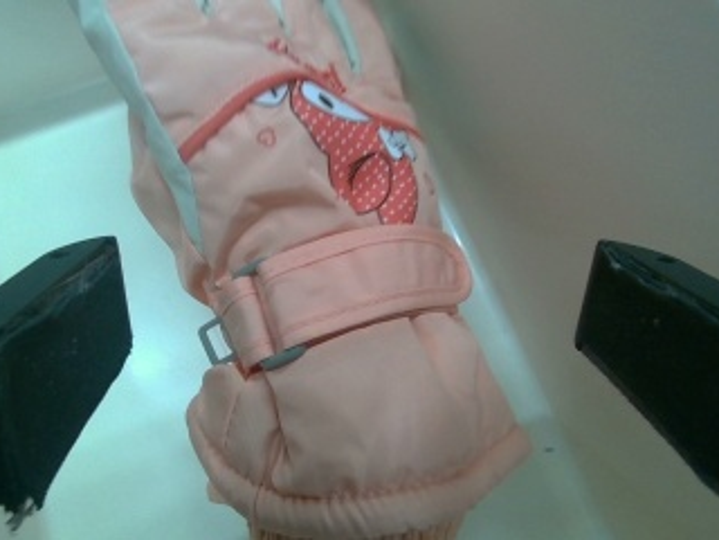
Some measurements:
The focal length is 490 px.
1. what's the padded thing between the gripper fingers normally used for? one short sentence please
it's worn to keep a hand warm in the cold.
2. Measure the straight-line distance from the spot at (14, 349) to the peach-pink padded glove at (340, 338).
It's about 6.4 cm.
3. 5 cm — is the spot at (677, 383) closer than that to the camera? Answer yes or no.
no
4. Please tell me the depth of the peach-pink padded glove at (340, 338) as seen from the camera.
It's about 10.9 cm away.
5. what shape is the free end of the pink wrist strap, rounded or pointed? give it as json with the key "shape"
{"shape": "rounded"}
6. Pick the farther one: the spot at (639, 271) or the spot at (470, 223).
The spot at (470, 223) is more distant.
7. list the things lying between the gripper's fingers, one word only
glove
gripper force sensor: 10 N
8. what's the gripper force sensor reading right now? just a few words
it reads 10 N
